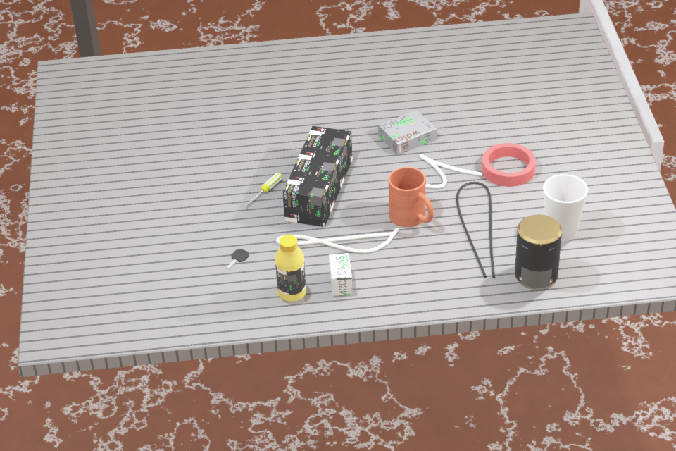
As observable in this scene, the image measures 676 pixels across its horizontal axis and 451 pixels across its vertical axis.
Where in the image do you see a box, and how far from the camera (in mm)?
[340,274], 2569 mm

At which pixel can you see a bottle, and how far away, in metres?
[290, 269], 2.535 metres

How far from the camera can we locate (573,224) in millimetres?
2647

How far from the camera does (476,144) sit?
288.8 cm

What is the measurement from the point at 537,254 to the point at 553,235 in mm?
41

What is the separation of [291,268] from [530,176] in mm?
532

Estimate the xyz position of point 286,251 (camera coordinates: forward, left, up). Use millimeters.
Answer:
(2520, 85, -43)

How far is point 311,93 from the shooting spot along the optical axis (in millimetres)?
3025

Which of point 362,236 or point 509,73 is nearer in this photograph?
point 362,236

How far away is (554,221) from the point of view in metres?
2.55

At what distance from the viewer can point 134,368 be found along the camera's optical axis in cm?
362.0

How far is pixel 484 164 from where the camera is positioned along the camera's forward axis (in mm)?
2803

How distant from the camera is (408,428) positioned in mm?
3455

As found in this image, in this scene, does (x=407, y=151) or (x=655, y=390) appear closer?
(x=407, y=151)

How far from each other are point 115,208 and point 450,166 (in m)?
0.62

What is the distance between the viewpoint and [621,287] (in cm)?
258.3

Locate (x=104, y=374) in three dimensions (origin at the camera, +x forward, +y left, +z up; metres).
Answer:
(3.610, 0.554, -0.353)

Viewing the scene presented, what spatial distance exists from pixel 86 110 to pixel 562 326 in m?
1.33
